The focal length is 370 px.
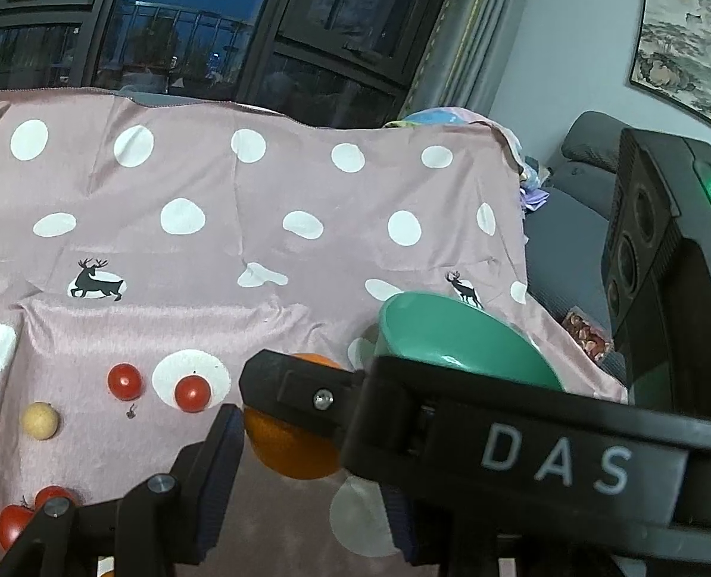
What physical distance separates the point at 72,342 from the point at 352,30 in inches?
57.63

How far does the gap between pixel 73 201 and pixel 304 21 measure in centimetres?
104.5

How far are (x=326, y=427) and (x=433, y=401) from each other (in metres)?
0.05

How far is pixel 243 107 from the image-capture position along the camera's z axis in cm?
59.5

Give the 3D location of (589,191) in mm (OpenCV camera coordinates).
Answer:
(698, -301, 899)

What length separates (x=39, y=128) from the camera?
1.216 ft

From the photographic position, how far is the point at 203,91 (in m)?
1.06

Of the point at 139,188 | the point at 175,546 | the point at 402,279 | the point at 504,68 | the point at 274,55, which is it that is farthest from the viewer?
the point at 504,68

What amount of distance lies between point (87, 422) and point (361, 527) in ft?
0.67

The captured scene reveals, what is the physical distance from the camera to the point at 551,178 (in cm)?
103.9

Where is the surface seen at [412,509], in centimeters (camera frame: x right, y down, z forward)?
(1.4, 4.9, 7.1)

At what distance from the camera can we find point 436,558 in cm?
6.1

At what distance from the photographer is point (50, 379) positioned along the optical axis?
0.667ft

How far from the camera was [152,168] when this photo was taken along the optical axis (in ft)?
1.61

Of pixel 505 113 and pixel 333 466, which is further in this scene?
pixel 505 113

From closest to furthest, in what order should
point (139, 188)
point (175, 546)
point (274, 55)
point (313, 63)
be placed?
1. point (175, 546)
2. point (139, 188)
3. point (274, 55)
4. point (313, 63)

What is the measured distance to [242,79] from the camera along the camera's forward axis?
1065mm

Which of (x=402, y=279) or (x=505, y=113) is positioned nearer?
(x=402, y=279)

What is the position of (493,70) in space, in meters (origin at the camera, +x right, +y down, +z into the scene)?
(0.580, -0.891, 1.222)

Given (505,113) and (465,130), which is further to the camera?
(505,113)

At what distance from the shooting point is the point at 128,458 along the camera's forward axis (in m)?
0.19

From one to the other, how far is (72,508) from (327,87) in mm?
1600

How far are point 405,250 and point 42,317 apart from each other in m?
0.57
